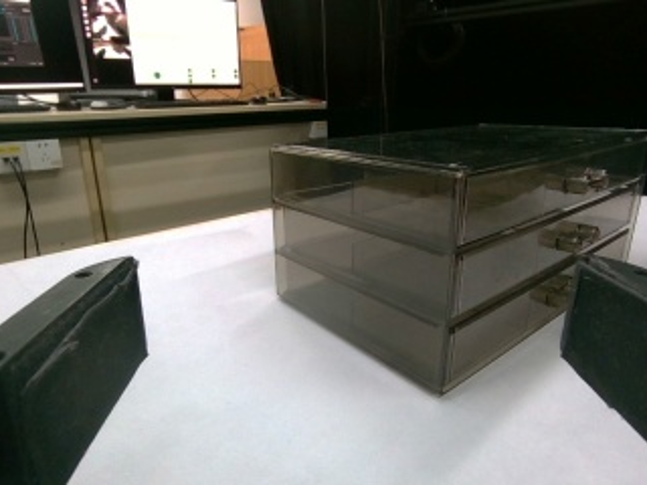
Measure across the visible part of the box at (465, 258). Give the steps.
Actual span ≈ 25.9 cm
Opposite edges: (275, 268), (630, 251)
Span in pixels = sqrt((630 - 275)^2 + (268 - 251)^2) = 355 px
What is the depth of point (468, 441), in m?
0.178
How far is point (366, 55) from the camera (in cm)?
116.8
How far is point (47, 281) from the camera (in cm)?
34.1
